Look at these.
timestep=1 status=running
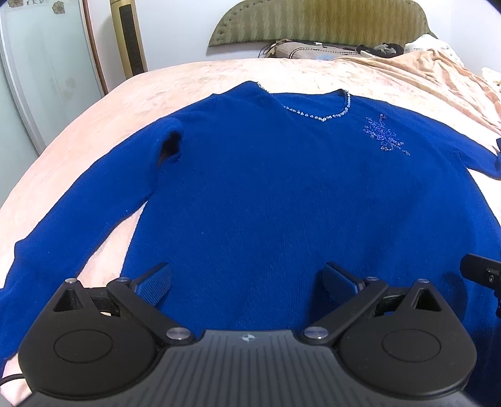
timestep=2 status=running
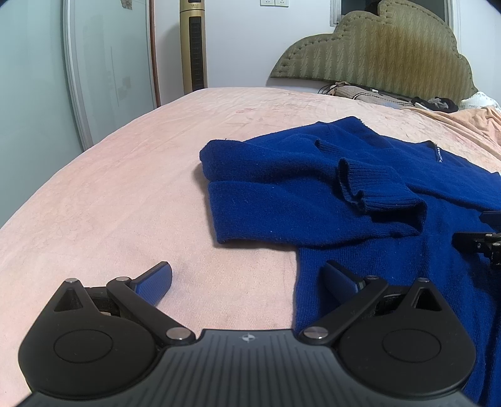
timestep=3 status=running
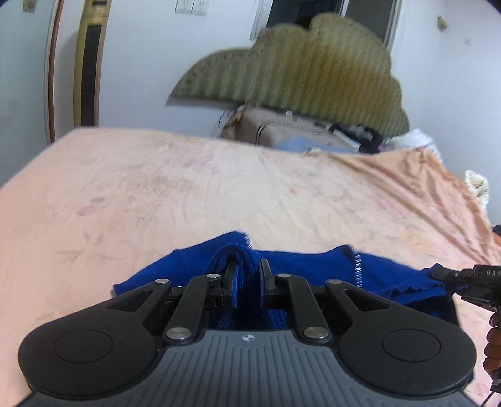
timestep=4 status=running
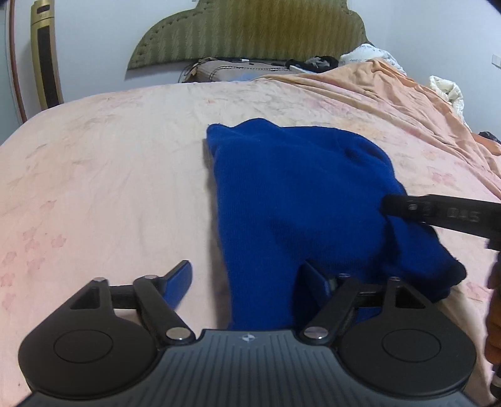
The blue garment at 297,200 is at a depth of 17.6 cm.
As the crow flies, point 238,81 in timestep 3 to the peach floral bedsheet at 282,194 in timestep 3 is 100.7 cm.
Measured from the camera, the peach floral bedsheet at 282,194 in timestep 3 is 41.3 cm away.
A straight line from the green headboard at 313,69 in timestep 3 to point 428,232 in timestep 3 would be 121.0 cm long.
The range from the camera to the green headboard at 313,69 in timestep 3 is 121.4 cm.
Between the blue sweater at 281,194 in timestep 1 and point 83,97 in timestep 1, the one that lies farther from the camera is point 83,97 in timestep 1.
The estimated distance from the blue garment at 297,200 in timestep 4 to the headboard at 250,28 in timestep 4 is 143.9 cm.
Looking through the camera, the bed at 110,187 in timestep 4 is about 22.3 cm away.
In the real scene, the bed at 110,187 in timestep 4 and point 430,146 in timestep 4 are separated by 58.8 cm, point to point.
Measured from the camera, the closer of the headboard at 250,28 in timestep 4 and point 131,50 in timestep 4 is point 131,50 in timestep 4.
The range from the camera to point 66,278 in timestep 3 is 17.4 cm.
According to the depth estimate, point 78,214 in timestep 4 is 19.0 cm from the camera.
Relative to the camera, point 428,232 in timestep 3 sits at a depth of 42.4 cm.
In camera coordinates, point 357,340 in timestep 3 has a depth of 5.2 cm.
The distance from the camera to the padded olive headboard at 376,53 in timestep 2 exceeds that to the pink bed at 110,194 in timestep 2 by 88.8 cm.
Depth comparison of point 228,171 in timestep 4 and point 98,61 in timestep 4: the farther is point 98,61 in timestep 4.
